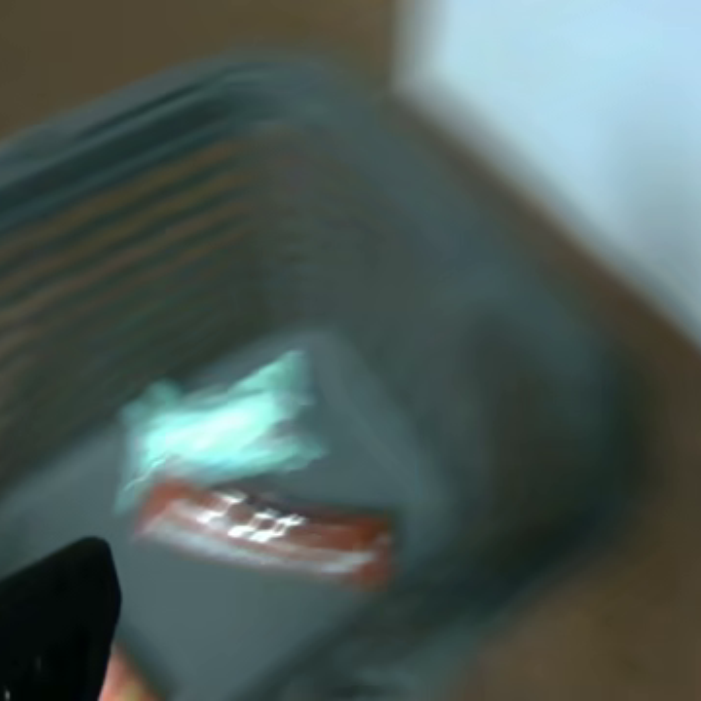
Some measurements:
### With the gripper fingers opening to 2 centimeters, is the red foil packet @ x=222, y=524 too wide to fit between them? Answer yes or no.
yes

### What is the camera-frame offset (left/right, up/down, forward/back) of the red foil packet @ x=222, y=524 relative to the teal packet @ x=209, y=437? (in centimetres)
1.3 centimeters to the right, 6.3 centimeters down, 0.9 centimeters back

